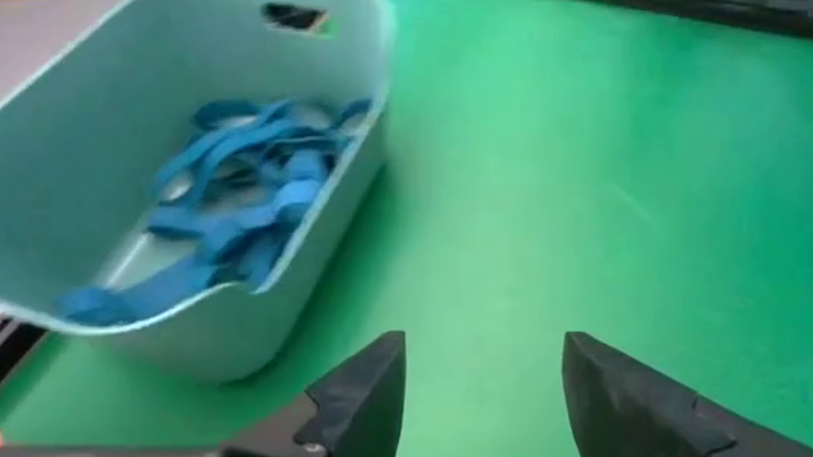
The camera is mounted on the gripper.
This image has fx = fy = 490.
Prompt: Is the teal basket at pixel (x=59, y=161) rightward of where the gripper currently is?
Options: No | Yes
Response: No

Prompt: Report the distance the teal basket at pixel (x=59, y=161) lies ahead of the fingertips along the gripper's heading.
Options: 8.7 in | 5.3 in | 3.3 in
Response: 8.7 in

